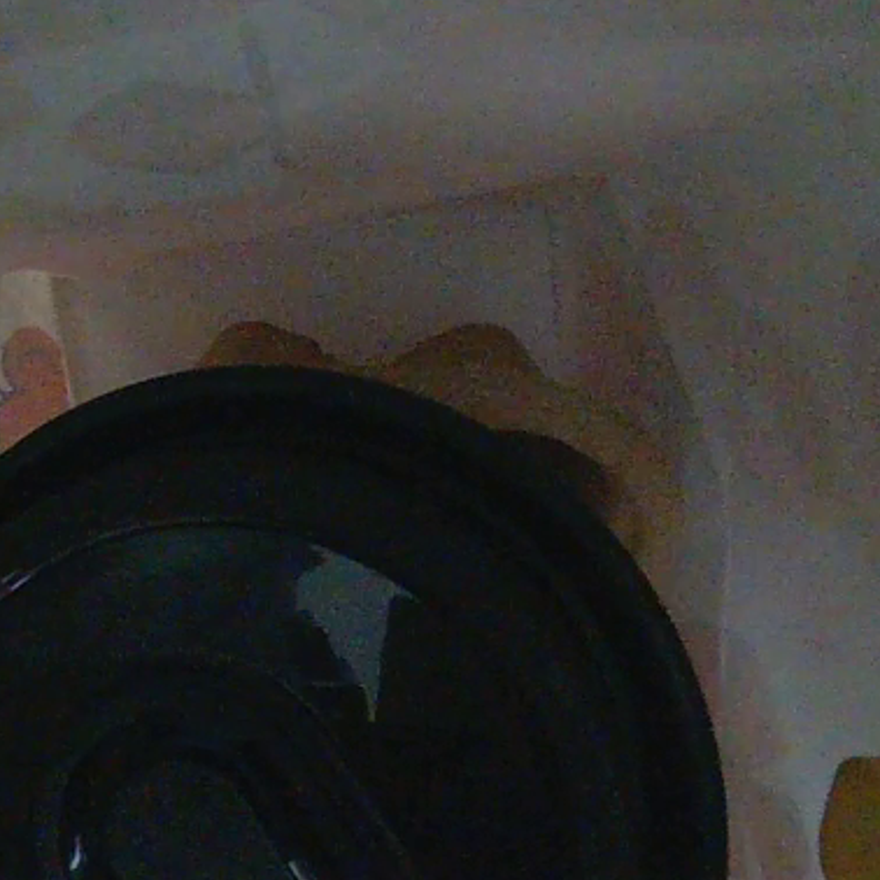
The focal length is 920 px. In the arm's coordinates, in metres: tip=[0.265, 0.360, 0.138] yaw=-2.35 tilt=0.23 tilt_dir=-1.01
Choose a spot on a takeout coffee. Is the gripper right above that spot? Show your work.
Takeout coffee: at (280, 718)
Where the gripper would land: (366, 808)
Gap right in the image ~ -0.009 m
Gap up in the image ~ 0.012 m
Image right, in the arm's axes = (cos(yaw), sin(yaw)) = (cos(-2.35), sin(-2.35)) = (-0.703, -0.711)
Image up, in the arm's axes = (-sin(yaw), cos(yaw)) = (0.711, -0.703)
Move = gap right * image right + gap up * image up = -0.009 * (-0.703, -0.711) + 0.012 * (0.711, -0.703) = (0.015, -0.002) m
Target = tip + move = (0.265, 0.360) + (0.015, -0.002) = (0.280, 0.358) m
Length of the move = sqrt(0.015**2 + (-0.002)**2) = 0.015 m
Lined up (within 0.02 m)? 0.015 < 0.02, so yes
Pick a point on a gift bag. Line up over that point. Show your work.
Gift bag: at (303, 136)
Where the gripper would land: (366, 808)
Gap right in the image ~ -0.006 m
Gap up in the image ~ 0.080 m
Image right, in the arm's axes = (cos(yaw), sin(yaw)) = (cos(-2.35), sin(-2.35)) = (-0.703, -0.711)
Image up, in the arm's axes = (-sin(yaw), cos(yaw)) = (0.711, -0.703)
Move = gap right * image right + gap up * image up = -0.006 * (-0.703, -0.711) + 0.080 * (0.711, -0.703) = (0.061, -0.052) m
Target = tip + move = (0.265, 0.360) + (0.061, -0.052) = (0.326, 0.308) m
Length of the move = sqrt(0.061**2 + (-0.052)**2) = 0.080 m
Lined up already (within 0.02 m)? 0.080 >= 0.02, so no
